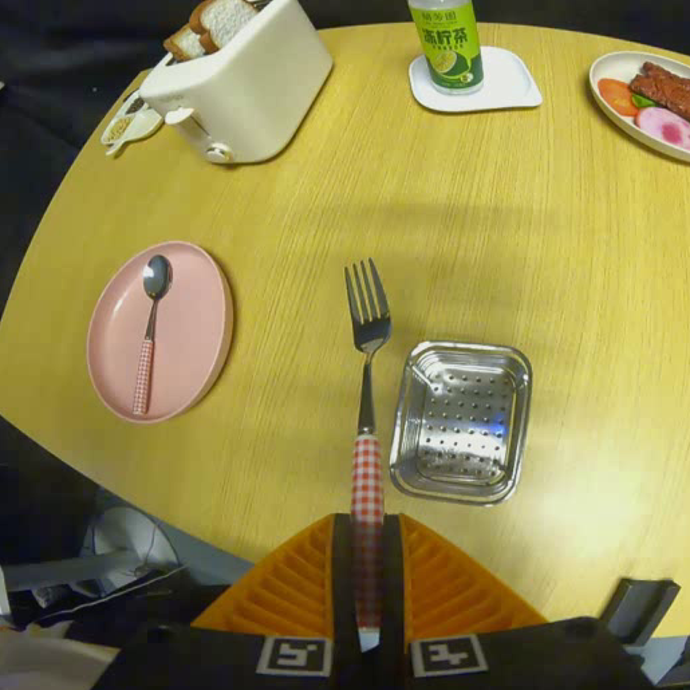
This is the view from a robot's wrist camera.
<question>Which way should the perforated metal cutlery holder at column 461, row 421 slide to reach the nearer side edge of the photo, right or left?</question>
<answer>right</answer>
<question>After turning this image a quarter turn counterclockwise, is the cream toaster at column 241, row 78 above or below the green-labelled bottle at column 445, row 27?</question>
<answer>below</answer>
